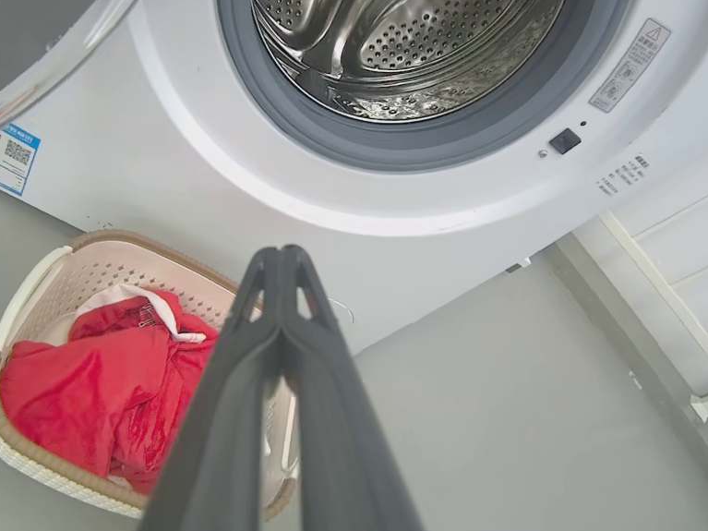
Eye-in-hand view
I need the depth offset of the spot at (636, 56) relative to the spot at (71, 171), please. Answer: -7.7 centimetres
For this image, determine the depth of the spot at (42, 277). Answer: 36.1 centimetres
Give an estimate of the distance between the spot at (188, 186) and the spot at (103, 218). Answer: 13.6 centimetres
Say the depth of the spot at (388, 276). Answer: 59.6 centimetres
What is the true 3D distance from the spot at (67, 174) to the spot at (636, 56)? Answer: 58.6 centimetres
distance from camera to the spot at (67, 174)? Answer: 48.3 centimetres
